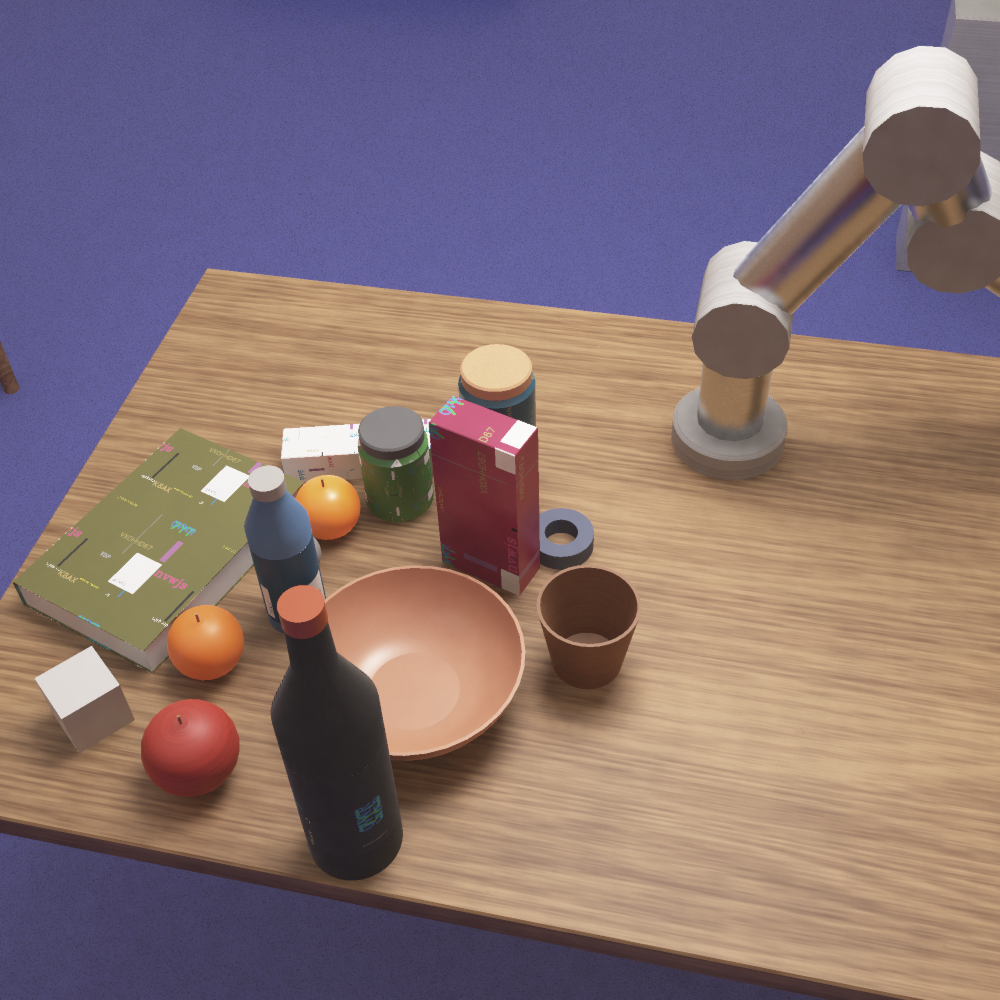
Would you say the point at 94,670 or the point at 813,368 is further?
the point at 813,368

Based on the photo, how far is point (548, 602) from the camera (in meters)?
1.093

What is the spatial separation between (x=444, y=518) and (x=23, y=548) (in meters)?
1.150

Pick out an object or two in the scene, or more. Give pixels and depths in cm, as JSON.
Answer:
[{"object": "jar", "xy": [395, 464], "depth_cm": 118.4}, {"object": "cube", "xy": [85, 699], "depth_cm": 105.0}]

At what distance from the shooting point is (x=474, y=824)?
3.341ft

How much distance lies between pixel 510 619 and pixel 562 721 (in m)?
0.098

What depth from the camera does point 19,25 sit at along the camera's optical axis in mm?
3316

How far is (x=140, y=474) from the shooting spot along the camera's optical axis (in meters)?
1.256

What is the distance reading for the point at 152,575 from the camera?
1.165 m

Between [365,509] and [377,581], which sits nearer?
[377,581]

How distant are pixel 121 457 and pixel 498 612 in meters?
0.473

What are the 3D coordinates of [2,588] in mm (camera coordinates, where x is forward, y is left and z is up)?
(1992, 787, -140)

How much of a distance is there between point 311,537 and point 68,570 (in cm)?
25.2

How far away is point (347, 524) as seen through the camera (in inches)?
47.55

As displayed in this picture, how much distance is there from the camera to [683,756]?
3.462 ft

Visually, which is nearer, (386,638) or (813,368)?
(386,638)

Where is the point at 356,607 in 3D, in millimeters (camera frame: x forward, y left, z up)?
(1131, 129, -97)

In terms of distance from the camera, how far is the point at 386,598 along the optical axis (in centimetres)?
114.0
